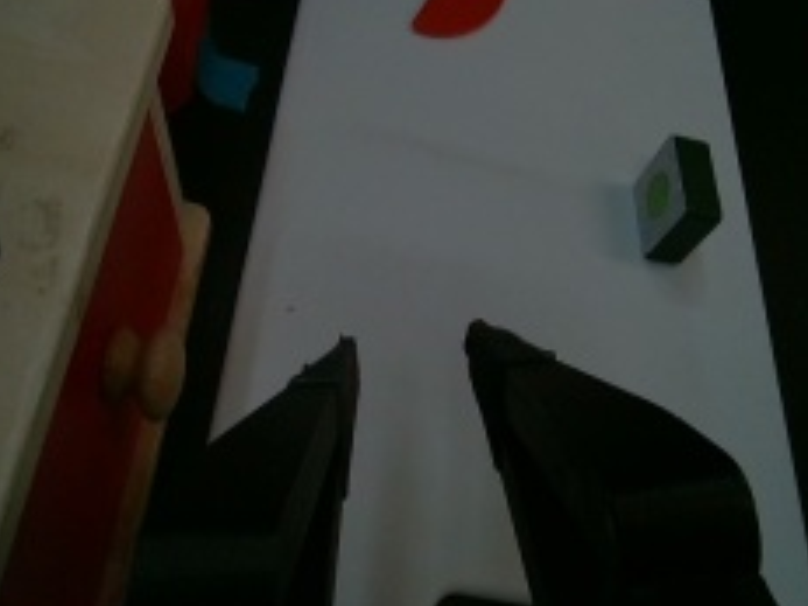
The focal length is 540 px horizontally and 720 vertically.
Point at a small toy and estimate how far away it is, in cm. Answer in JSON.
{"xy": [676, 197], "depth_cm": 25.7}
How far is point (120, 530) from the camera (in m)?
0.193
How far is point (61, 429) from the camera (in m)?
0.141
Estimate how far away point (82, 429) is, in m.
0.154
